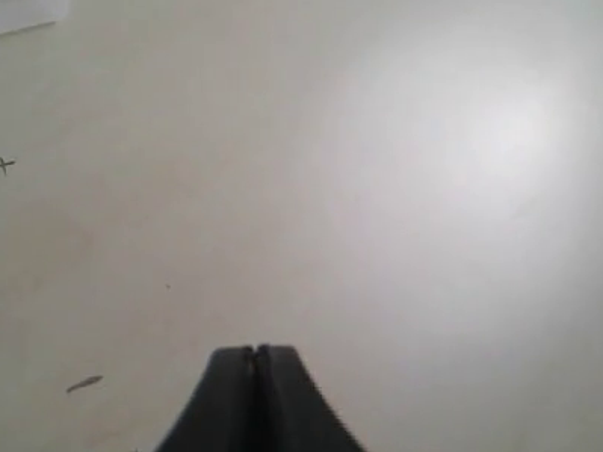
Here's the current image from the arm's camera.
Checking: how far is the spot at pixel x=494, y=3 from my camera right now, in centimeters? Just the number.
61
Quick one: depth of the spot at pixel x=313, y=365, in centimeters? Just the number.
33
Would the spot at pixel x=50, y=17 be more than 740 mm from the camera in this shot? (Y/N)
N
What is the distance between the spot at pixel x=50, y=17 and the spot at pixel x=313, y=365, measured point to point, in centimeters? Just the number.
23
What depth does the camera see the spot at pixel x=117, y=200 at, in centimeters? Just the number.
34
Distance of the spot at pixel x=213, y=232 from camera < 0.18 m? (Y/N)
N
